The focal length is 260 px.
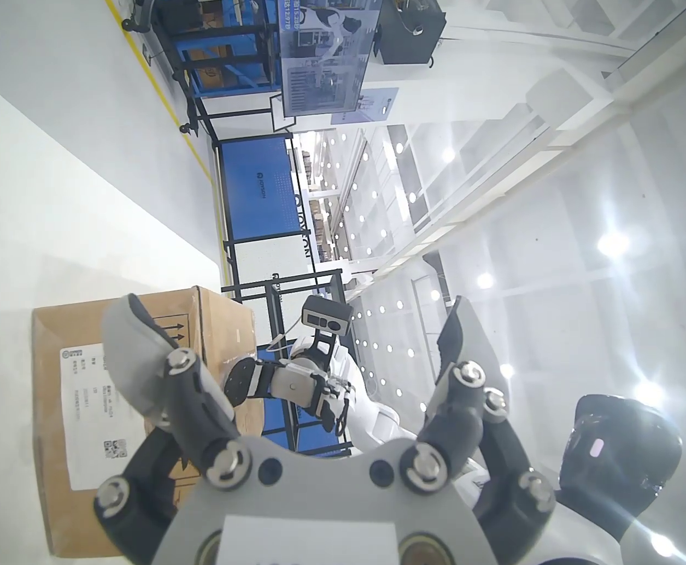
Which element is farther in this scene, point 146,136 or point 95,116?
point 146,136

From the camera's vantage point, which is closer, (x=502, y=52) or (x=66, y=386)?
(x=66, y=386)

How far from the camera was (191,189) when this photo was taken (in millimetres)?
2429

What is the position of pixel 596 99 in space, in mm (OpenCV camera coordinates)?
(3310, -2388, 3279)

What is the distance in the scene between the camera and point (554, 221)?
4279 mm

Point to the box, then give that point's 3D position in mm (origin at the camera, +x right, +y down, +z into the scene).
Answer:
(51,333), at (-272, 48, 211)

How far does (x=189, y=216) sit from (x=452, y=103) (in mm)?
3663

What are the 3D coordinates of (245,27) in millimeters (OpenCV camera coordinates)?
(-862, -2282, 2179)

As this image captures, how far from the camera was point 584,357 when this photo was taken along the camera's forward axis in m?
3.945

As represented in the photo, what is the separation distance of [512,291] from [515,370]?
1.452 meters

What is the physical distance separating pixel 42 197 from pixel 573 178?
5.556 meters

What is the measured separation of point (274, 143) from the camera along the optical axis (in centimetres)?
353.9

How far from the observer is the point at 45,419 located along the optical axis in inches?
7.68

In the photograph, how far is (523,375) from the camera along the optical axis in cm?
468.8

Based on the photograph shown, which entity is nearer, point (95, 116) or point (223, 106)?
point (95, 116)

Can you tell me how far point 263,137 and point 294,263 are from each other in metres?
1.841

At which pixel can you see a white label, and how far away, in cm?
(92, 414), 20.5 cm

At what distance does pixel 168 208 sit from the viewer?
6.340 feet

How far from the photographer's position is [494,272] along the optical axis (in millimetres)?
5083
